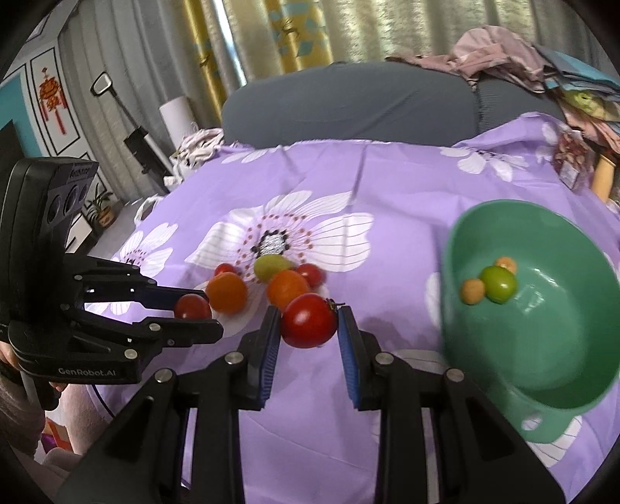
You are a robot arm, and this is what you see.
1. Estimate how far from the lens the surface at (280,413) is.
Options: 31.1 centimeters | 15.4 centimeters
15.4 centimeters
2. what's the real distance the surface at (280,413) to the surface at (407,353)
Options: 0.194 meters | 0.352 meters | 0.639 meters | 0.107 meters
0.107 meters
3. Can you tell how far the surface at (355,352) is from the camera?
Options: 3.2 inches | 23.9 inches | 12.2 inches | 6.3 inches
3.2 inches
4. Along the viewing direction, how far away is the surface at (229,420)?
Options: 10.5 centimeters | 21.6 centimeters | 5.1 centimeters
5.1 centimeters
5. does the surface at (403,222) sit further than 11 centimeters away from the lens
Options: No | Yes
Yes
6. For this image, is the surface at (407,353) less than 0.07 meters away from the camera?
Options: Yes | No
No
